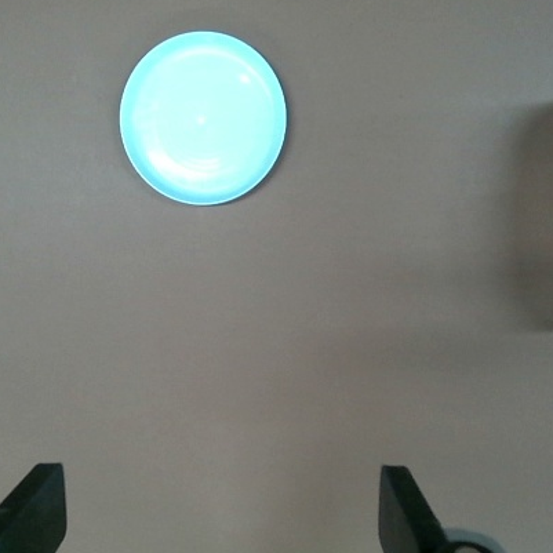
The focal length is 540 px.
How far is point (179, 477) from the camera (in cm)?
67.3
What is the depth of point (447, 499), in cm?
65.9
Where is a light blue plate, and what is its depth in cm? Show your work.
Position in the image: (203, 112)
Endpoints: (203, 32), (203, 204)
Size in the image = 204 − 32 = 172 px
True size ≈ 18.7 cm
Depth = focal length × true size / size in the image = 540 × 18.7 / 172 = 58.7 cm
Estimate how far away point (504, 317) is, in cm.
62.0
